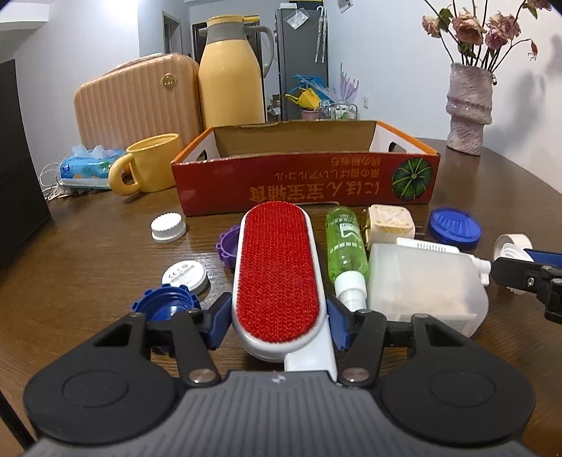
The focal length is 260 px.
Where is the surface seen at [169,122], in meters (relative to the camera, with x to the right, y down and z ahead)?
(-0.232, -0.237, 0.485)

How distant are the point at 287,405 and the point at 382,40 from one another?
1.845m

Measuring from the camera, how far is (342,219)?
0.231 m

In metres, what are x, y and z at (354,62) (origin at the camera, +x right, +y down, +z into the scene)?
(0.620, -1.434, 1.783)

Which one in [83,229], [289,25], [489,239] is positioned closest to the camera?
[489,239]

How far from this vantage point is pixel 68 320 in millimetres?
175

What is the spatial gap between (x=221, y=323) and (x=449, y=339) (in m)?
0.097

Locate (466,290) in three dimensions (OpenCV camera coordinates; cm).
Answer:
(12.3, 3.7, 13.8)

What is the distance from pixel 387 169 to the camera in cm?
28.3

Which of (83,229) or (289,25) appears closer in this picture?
(83,229)

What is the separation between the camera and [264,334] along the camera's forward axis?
4.80 inches

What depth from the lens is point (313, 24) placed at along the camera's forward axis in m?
2.253

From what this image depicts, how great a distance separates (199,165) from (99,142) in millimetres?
409

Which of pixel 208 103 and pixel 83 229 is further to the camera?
pixel 208 103

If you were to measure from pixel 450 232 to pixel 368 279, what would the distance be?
0.438 ft

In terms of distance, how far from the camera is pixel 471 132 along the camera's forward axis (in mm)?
507

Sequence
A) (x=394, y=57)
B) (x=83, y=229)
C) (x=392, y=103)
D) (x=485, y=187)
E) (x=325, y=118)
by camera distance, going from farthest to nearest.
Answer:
1. (x=325, y=118)
2. (x=392, y=103)
3. (x=394, y=57)
4. (x=485, y=187)
5. (x=83, y=229)

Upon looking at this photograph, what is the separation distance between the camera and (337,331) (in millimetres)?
115

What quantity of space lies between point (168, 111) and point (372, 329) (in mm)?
551

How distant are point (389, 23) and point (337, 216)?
1.619 m

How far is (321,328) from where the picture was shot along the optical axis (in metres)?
0.127

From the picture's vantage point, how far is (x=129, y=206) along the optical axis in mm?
360

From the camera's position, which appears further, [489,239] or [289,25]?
[289,25]
